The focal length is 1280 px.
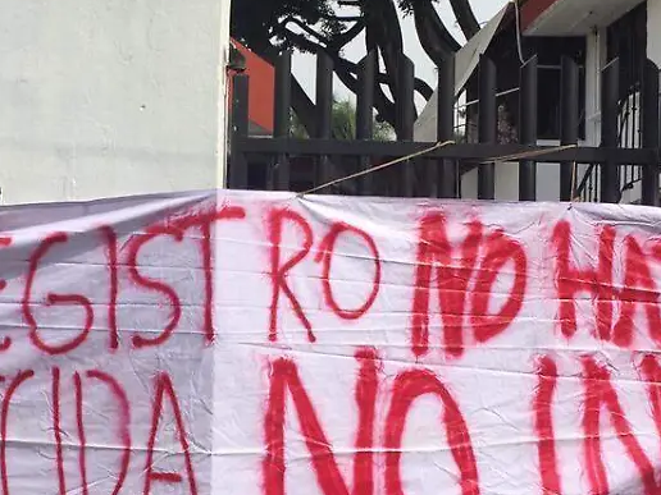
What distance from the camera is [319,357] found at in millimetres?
5478

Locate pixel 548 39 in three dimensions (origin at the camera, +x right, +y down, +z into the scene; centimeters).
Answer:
(289, -278, 1736)

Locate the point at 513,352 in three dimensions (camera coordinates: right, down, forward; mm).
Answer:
(783, 454, 5587)

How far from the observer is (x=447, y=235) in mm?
5581

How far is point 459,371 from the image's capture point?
556 cm

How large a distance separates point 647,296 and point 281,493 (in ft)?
5.91

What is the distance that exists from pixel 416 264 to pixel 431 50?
13691mm

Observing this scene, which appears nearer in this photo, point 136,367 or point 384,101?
point 136,367

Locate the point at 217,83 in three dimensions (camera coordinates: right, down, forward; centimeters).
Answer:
(-52, -75, 585)

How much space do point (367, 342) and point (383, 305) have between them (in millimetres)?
175

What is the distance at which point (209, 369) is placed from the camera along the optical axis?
5.44 meters

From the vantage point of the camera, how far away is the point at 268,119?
79.6 feet

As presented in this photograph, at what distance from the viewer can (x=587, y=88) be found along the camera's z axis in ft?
54.1

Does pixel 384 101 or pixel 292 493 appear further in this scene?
pixel 384 101

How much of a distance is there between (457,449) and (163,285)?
1.45 meters

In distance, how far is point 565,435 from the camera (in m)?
5.60

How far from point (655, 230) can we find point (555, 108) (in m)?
12.5

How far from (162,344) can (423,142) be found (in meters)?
1.46

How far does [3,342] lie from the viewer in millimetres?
5681

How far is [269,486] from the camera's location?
17.9 ft
